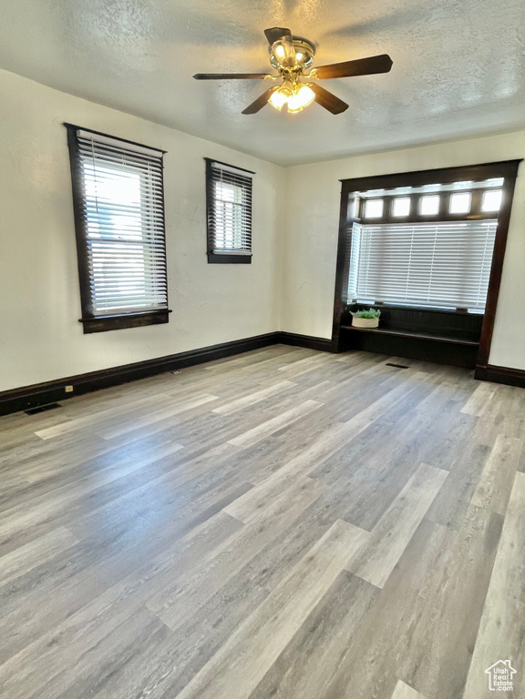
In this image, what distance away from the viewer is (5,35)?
7.75 ft

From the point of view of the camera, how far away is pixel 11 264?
10.2ft

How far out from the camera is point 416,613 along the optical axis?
1.45 m

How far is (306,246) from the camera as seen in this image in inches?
225

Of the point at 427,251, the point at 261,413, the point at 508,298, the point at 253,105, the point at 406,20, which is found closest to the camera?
the point at 406,20

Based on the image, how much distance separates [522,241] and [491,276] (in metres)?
0.45

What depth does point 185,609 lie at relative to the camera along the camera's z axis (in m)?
1.45

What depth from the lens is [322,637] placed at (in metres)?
1.36

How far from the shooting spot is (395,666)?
1.26 metres

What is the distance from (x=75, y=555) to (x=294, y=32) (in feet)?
10.3

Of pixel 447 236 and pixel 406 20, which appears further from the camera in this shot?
pixel 447 236

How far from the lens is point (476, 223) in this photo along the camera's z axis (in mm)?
4660

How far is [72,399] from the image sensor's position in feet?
11.8

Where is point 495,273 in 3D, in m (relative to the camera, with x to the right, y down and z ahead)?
(2.64, -0.86, 4.21)

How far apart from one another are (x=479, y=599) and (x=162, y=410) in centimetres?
263

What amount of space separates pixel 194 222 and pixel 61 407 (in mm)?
2546

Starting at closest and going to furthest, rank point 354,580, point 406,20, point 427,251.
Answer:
point 354,580, point 406,20, point 427,251

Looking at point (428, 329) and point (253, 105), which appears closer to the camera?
point (253, 105)

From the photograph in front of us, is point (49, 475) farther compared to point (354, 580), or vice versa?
point (49, 475)

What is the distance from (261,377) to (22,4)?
3.49 m

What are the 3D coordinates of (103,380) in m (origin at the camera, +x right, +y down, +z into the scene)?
(-1.66, 0.33, 3.88)

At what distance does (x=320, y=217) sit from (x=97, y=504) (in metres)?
4.81

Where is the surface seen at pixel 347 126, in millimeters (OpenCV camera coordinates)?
(877, -2303, 3822)
